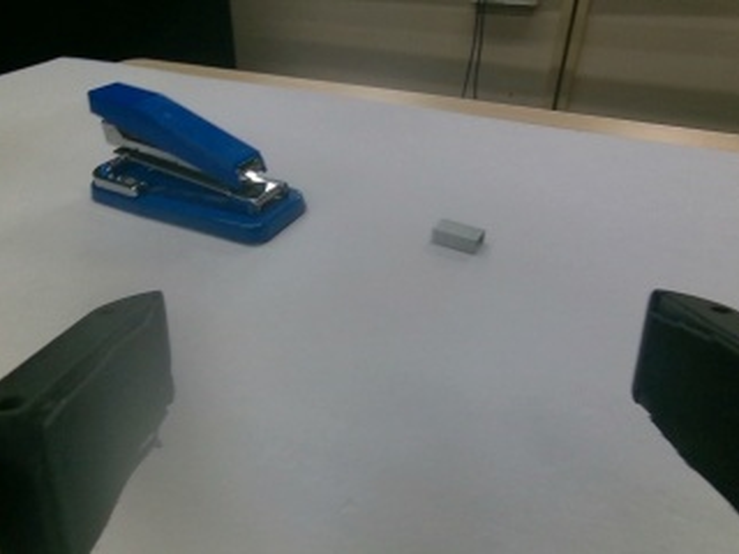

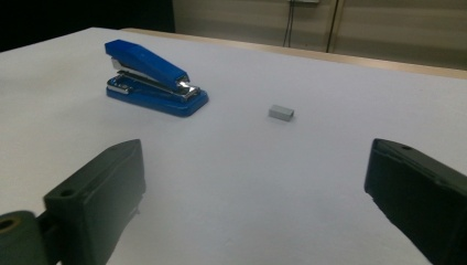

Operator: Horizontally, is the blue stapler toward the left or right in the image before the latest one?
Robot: left
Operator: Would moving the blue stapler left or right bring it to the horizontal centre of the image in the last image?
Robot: right
